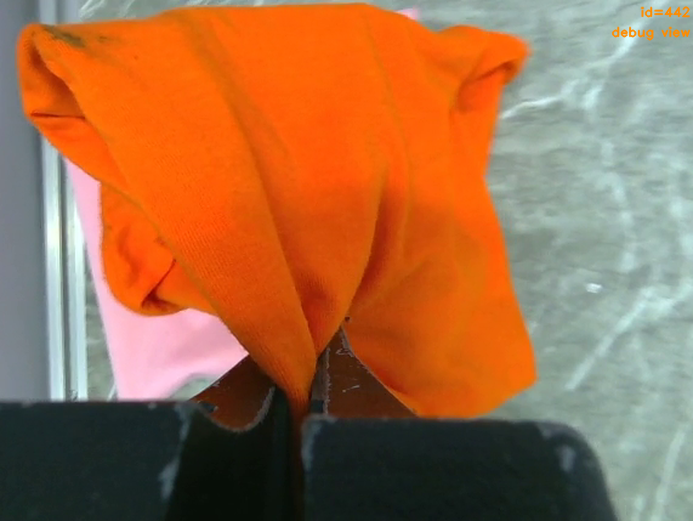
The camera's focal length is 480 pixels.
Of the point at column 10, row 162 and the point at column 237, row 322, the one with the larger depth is the point at column 10, row 162.
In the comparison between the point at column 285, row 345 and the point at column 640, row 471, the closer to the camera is the point at column 285, row 345.
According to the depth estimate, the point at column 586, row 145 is 11.9 inches from the camera.
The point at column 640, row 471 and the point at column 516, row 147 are 8.8 inches apart.
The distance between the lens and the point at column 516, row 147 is 11.8 inches.
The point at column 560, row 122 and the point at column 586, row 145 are 0.9 inches apart.
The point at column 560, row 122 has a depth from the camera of 11.8 inches.
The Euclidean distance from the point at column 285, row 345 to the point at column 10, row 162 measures 11.5 inches.
